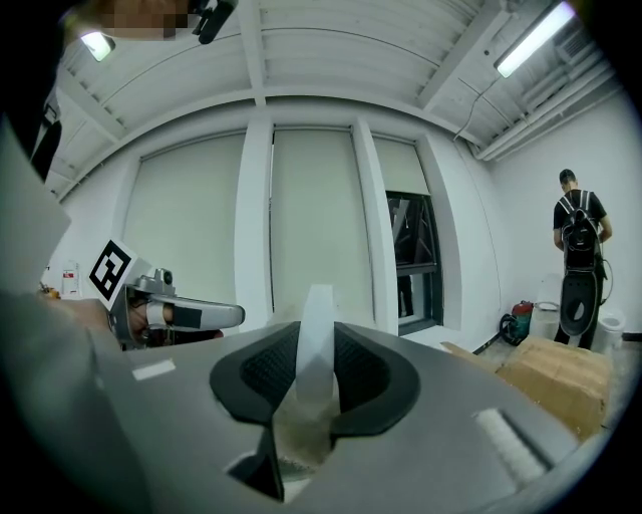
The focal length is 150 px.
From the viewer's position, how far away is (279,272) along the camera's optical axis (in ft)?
3.650

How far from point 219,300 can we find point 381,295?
49.06 inches

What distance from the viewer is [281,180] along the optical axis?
1.205 m

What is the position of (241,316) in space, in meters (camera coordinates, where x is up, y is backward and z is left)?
(-0.069, -0.150, 0.088)

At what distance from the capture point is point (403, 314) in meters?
1.515

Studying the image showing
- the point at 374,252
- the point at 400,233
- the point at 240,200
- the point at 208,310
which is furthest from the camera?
the point at 400,233

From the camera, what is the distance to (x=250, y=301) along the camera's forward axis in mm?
936

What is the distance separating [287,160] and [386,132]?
119.7cm

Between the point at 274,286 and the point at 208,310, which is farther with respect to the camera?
the point at 274,286

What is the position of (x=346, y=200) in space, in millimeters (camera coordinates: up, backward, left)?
(463, -1255, -218)

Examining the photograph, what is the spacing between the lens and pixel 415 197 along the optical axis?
1.467 metres

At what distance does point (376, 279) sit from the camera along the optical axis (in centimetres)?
113.7

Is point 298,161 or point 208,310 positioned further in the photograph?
point 298,161

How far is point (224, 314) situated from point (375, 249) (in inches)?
44.69

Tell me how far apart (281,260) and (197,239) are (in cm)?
75.0

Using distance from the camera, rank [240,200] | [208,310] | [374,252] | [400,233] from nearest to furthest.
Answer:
[208,310] → [240,200] → [374,252] → [400,233]

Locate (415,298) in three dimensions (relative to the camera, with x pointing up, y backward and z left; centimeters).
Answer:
(-52.3, -157.5, -110.9)

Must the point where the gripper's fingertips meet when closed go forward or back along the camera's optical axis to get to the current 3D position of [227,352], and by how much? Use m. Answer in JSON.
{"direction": "back", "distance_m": 0.044}

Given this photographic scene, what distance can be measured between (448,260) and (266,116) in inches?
89.71

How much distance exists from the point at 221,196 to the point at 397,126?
1.950 m

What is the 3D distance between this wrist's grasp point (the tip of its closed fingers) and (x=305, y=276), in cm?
103.7

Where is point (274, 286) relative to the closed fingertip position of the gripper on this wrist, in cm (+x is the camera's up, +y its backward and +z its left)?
(-19.1, -99.0, 34.4)

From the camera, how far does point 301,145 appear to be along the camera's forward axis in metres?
1.273

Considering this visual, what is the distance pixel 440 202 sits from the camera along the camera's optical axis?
130.5 cm

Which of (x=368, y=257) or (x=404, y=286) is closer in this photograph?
(x=368, y=257)

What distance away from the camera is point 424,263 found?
141.3cm

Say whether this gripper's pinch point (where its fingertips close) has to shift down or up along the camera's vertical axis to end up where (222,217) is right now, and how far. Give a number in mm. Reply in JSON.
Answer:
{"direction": "up", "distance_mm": 353}
